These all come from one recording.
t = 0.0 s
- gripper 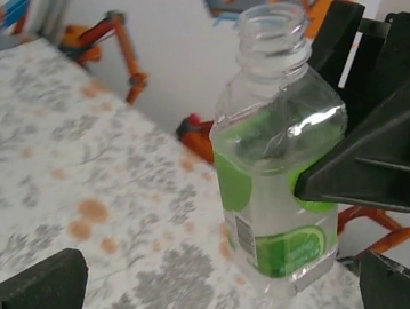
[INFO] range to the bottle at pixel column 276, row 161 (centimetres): 20.2
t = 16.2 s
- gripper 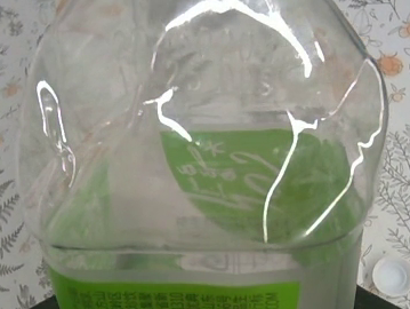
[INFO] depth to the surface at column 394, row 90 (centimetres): 38.3
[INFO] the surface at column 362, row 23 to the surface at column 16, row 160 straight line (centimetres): 36.0
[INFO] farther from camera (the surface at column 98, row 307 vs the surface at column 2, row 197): surface at column 2, row 197
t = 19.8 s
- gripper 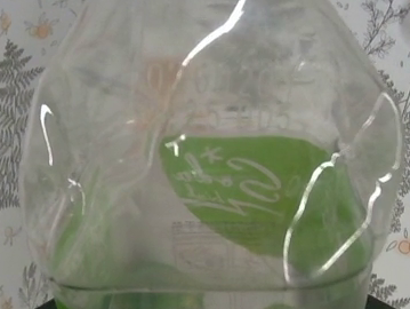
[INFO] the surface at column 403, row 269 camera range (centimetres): 28.9
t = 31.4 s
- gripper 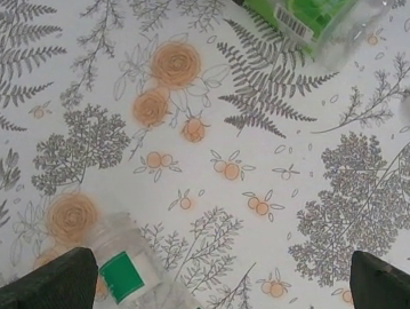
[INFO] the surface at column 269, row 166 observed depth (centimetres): 34.6
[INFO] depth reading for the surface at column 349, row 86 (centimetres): 35.8
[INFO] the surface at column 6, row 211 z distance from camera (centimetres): 35.0
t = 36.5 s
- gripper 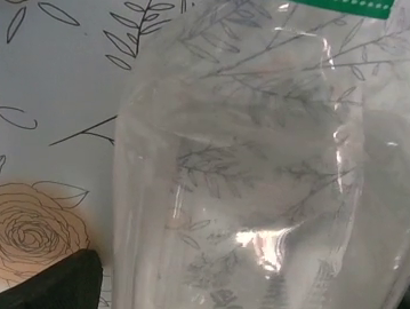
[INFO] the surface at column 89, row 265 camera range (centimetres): 13.8
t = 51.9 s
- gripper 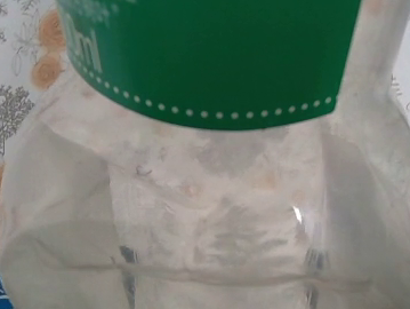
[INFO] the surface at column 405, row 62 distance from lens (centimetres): 34.7
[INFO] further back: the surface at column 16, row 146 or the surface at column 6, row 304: surface at column 16, row 146
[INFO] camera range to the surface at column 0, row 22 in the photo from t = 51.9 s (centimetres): 42.4
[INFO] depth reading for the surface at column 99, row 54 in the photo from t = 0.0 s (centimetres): 85.2
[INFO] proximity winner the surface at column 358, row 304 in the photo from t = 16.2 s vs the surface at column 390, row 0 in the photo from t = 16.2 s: surface at column 358, row 304 in the photo from t = 16.2 s
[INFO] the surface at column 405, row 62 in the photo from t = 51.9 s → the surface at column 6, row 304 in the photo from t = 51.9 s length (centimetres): 34.6
